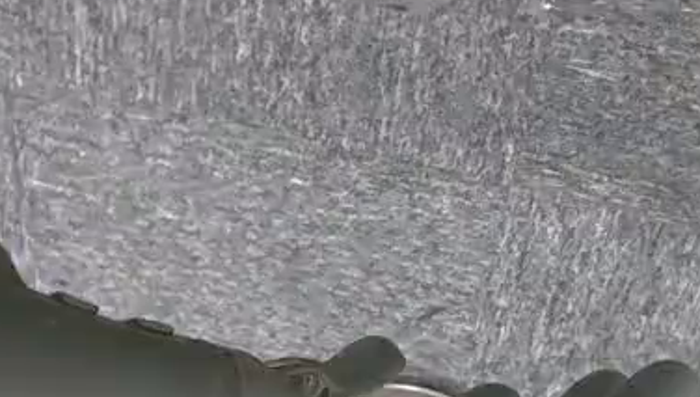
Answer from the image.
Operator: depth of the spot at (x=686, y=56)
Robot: About 26.4 in.
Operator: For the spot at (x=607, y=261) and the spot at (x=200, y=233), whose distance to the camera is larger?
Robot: The spot at (x=200, y=233).
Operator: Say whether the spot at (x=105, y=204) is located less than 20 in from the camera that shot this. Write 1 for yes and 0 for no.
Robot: 0
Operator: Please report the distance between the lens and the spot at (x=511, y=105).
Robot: About 29.2 in.
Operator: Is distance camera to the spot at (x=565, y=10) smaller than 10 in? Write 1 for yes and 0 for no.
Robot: 0
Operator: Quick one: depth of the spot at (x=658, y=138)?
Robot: About 28.0 in.
